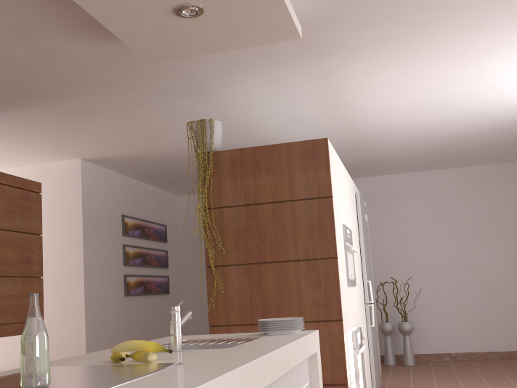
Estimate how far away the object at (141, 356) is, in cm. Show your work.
Endpoints: (125, 354), (157, 359)
Physical size ≈ 10.6 cm
Size in the image = √((157 - 125)² + (359 - 354)²) = 32 px
Focal length ≈ 640 px
Distance = focal length · physical size / size in the image = 640 · 10.6 / 32 = 212.0 cm
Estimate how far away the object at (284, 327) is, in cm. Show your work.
Endpoints: (258, 329), (304, 326)
Physical size ≈ 22.7 cm
Size in the image = √((304 - 258)² + (329 - 326)²) = 46 px
Distance = focal length · physical size / size in the image = 640 · 22.7 / 46 = 315.8 cm
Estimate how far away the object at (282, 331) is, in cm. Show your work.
Endpoints: (259, 331), (301, 330)
Physical size ≈ 20.9 cm
Size in the image = √((301 - 259)² + (331 - 330)²) = 42 px
Distance = focal length · physical size / size in the image = 640 · 20.9 / 42 = 318.5 cm
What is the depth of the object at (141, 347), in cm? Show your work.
Endpoints: (110, 350), (172, 350)
Physical size ≈ 20.6 cm
Size in the image = 172 - 110 = 62 px
Distance = focal length · physical size / size in the image = 640 · 20.6 / 62 = 212.6 cm
